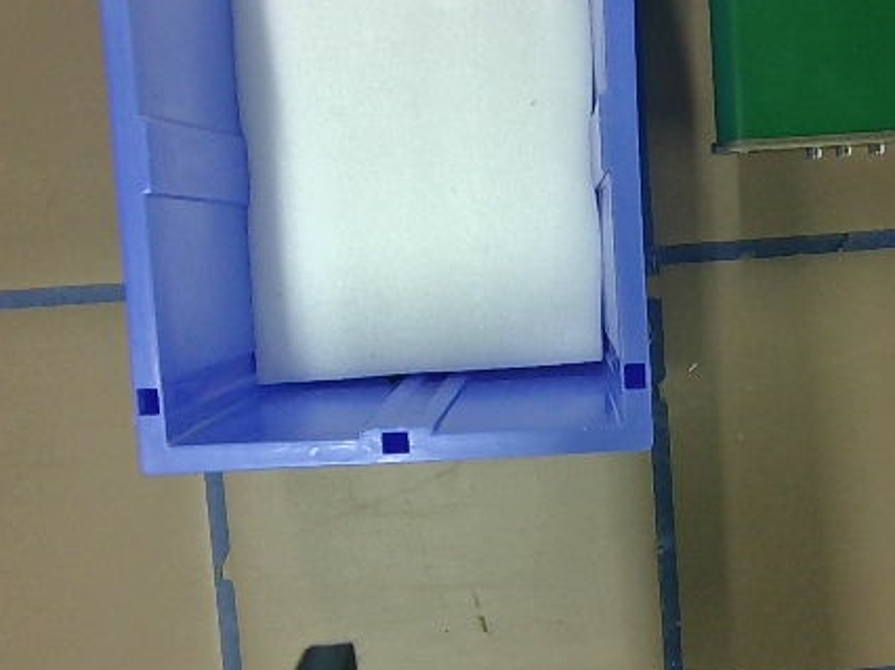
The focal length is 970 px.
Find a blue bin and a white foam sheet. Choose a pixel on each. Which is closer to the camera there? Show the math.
Blue bin: at (204, 416), depth ≈ 41.9 cm
White foam sheet: at (410, 3), depth ≈ 47.1 cm
Comparison: 41.9 < 47.1
Answer: blue bin
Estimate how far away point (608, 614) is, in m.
0.535
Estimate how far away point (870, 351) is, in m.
0.521
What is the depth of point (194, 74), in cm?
42.7
